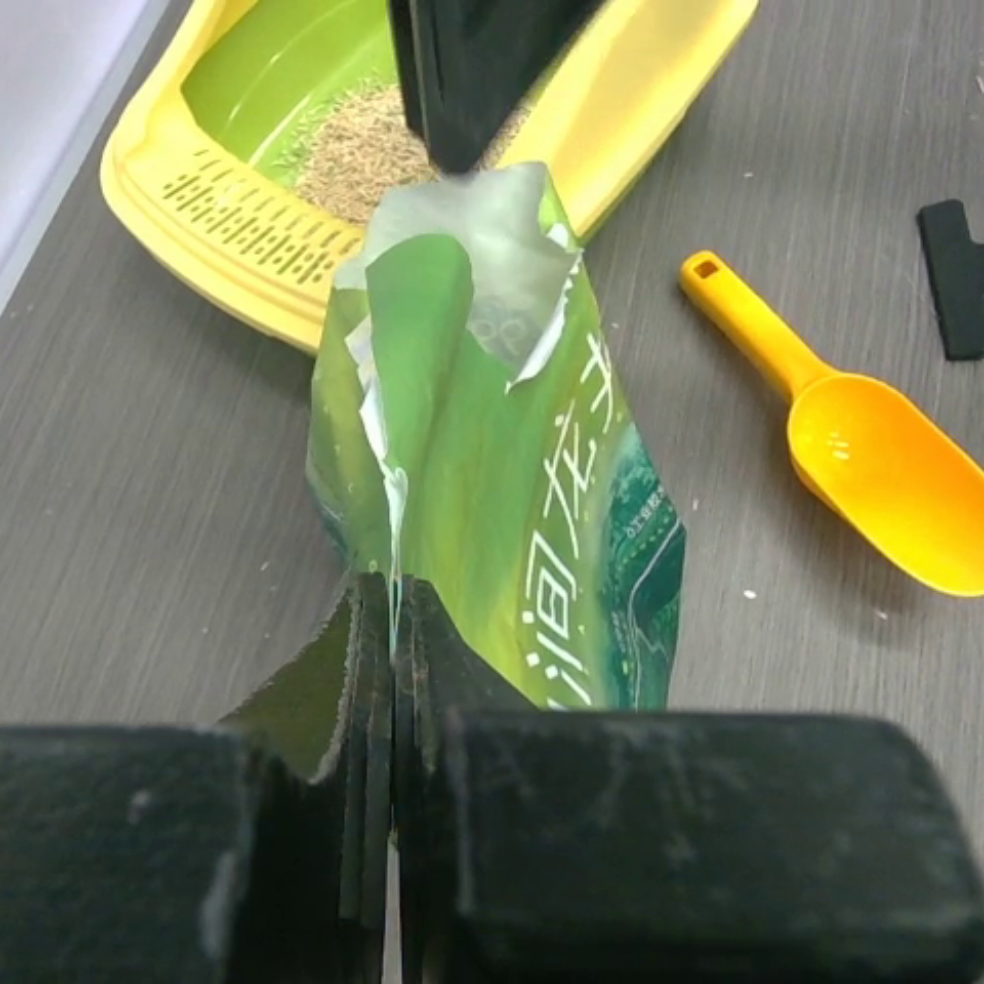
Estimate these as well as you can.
Which side, right or left, should the arm veer to avoid clipping the litter box near (203, 152)?
Answer:
right
If only the left half of the picture were kept, would the part of the litter box near (203, 152) be cropped out?
Answer:
no
